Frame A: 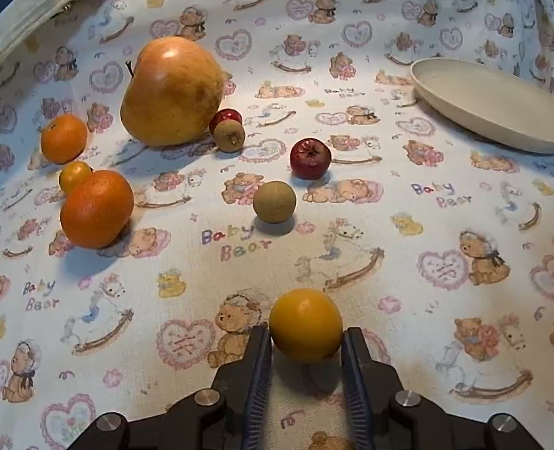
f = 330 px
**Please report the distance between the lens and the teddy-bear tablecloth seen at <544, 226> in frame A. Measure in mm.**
164 mm.

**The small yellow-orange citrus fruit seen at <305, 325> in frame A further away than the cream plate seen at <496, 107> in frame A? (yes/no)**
no

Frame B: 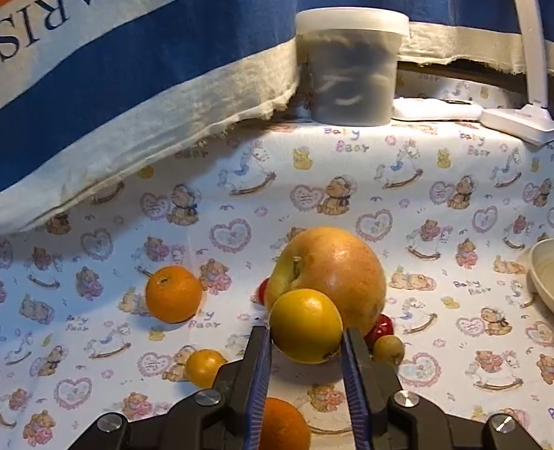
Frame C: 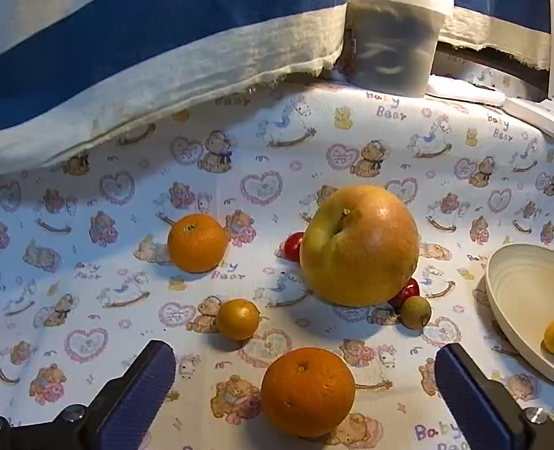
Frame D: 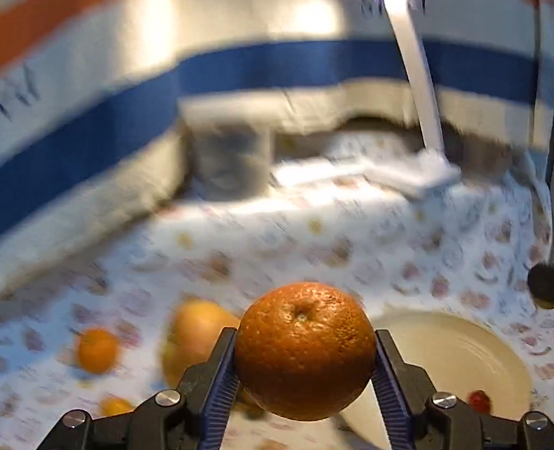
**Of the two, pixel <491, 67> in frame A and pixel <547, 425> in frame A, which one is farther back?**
Pixel <491, 67> in frame A is the farther one.

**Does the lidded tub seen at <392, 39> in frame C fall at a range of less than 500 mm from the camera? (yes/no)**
yes

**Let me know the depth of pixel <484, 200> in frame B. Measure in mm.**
Roughly 296 mm.

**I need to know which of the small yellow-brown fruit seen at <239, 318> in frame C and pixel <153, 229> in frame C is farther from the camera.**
The farther one is pixel <153, 229> in frame C.

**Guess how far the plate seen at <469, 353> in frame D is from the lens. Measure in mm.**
Roughly 286 mm.

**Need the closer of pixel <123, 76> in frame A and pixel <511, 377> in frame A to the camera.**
Closer: pixel <511, 377> in frame A

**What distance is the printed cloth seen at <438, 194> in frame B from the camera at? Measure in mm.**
Looks like 289 mm.

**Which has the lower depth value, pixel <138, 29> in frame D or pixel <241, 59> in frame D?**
Pixel <138, 29> in frame D is closer.

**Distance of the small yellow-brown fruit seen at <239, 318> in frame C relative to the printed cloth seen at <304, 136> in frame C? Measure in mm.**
Just about 153 mm.

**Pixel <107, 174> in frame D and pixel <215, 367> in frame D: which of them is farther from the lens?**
That's pixel <107, 174> in frame D.

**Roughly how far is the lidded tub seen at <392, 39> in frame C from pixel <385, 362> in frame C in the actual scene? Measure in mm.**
Around 263 mm, point to point.

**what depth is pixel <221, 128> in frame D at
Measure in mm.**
I'd say 296 mm.

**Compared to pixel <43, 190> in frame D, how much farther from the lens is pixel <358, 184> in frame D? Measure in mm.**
Close to 143 mm.

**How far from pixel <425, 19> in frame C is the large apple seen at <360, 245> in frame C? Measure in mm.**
About 212 mm, straight-line.

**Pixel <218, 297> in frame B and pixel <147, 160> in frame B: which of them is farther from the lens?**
My answer is pixel <218, 297> in frame B.

